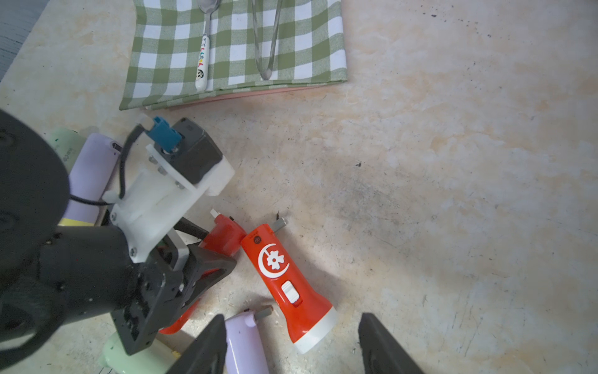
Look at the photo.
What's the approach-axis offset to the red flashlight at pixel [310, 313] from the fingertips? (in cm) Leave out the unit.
5.9

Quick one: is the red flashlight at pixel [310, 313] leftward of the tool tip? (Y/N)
N

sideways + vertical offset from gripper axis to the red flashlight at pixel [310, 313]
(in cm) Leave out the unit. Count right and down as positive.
[1.2, 7.6]

